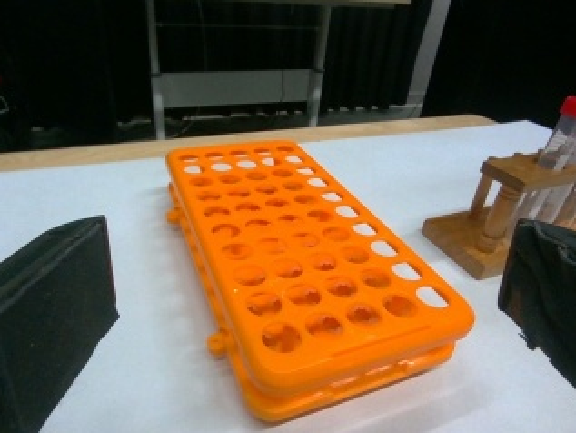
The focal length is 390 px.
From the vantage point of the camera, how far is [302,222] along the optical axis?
26.9 cm

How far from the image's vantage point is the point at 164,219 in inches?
13.40

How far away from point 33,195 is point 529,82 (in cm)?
137.5

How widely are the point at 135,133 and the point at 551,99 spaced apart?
5.812ft

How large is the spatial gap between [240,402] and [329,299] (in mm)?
72

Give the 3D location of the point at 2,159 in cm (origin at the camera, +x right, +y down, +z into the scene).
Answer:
(-33.5, -6.7, 44.1)

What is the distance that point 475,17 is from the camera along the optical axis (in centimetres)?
138.3

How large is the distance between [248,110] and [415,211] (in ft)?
6.746

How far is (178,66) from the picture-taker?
1915 mm

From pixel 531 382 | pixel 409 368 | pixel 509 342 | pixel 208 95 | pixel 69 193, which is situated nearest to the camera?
pixel 409 368

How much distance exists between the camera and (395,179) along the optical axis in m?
0.447

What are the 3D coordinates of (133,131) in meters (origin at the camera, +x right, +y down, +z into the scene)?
(-0.813, -0.444, 2.024)

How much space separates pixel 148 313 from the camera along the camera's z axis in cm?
25.0

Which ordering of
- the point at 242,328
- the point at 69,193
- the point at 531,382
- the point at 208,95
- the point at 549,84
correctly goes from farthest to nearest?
the point at 208,95 > the point at 549,84 > the point at 69,193 > the point at 531,382 > the point at 242,328

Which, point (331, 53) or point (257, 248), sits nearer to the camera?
point (257, 248)

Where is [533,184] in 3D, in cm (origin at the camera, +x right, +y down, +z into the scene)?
(16.3, -2.1, 27.0)

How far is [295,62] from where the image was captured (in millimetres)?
2191

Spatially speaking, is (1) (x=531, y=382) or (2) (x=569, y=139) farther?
(2) (x=569, y=139)

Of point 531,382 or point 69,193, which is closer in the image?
point 531,382

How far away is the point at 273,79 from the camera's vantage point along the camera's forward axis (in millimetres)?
1850

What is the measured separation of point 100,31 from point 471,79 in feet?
4.461

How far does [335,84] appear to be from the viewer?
2442 mm

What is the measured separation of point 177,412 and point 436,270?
219 millimetres
